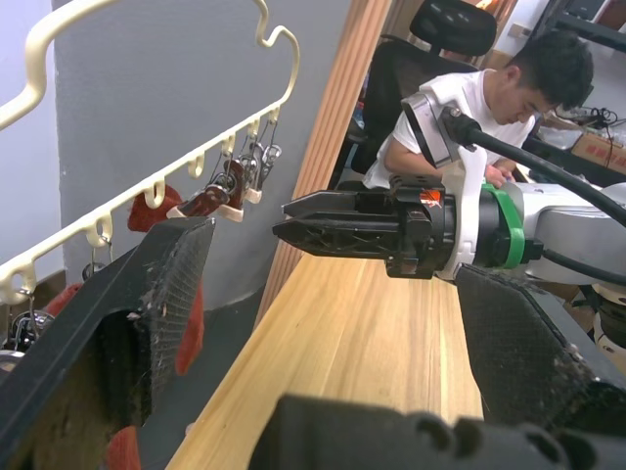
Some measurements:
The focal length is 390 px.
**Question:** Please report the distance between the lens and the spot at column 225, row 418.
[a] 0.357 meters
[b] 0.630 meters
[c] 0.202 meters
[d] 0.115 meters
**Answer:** [a]

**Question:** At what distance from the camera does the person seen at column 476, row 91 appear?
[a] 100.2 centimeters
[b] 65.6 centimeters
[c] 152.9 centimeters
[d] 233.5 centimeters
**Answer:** [a]

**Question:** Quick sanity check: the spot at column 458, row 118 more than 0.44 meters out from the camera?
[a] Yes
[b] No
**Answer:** [b]

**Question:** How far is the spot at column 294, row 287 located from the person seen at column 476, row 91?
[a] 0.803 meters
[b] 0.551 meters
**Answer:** [a]

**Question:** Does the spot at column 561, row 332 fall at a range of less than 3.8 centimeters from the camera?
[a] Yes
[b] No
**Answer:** [b]

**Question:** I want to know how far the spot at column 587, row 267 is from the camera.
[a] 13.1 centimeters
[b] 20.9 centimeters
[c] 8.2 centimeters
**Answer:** [b]

